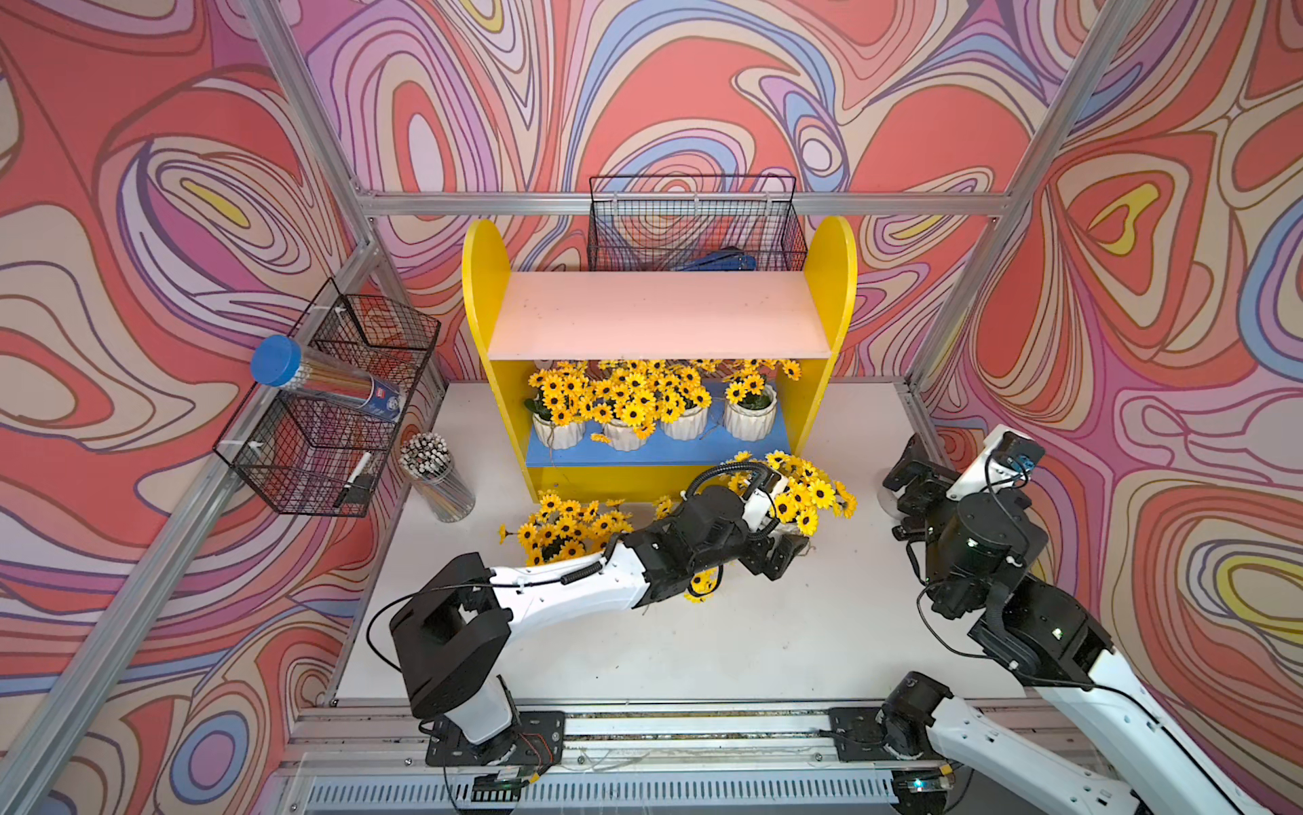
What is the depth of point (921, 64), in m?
0.777
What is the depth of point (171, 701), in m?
0.571
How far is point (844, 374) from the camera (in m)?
1.267
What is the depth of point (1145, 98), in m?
0.682
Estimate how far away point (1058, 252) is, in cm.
82.5
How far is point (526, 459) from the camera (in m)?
0.900
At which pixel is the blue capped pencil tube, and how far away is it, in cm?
(279, 360), 63.4 cm
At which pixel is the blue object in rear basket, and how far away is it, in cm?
(730, 259), 90.4 cm
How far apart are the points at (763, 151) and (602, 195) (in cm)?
29.6
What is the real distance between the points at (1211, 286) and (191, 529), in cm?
122.4
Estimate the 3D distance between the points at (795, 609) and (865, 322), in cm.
67.0
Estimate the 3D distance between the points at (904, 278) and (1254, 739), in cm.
84.8
